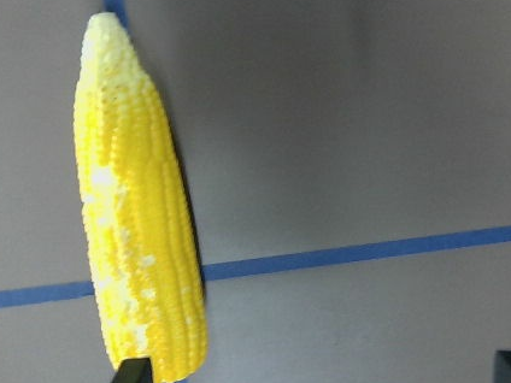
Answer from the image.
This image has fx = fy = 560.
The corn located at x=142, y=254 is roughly 2 inches across.
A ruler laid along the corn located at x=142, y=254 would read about 7 inches.
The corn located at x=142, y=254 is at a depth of 10 inches.
